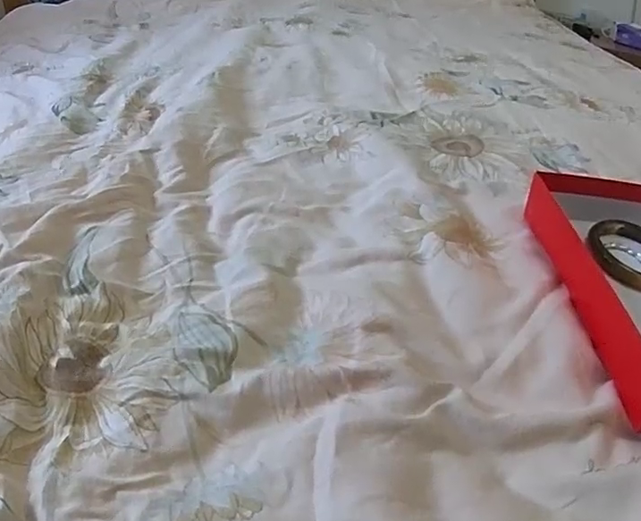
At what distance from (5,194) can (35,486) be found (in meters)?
0.330

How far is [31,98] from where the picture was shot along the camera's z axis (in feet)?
2.454

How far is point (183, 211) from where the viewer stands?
0.414 metres

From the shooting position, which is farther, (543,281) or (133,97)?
(133,97)

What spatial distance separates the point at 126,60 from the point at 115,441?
2.644 ft

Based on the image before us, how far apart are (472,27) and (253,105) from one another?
0.696 metres

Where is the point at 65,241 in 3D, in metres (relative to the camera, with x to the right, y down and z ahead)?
(-0.182, -0.021, 0.369)

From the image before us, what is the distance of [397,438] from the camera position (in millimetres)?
234

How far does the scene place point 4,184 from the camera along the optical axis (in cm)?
46.0

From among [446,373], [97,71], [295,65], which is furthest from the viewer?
[97,71]

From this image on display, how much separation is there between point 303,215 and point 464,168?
0.154 metres

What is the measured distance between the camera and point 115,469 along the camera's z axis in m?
0.225

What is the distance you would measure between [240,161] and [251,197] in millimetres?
66

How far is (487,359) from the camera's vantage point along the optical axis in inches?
11.31

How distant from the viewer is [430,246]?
36.5 cm

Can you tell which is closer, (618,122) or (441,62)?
(618,122)

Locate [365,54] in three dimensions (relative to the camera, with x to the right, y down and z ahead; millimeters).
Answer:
(69, -314, 786)

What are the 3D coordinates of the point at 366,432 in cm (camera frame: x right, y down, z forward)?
(2.1, 7.6, 23.4)

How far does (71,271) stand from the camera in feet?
1.130

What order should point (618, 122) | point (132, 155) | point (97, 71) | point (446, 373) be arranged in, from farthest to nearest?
point (97, 71)
point (618, 122)
point (132, 155)
point (446, 373)

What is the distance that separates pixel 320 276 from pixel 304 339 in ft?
0.195

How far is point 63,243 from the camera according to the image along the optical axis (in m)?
0.369

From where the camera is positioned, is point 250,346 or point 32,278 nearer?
point 250,346
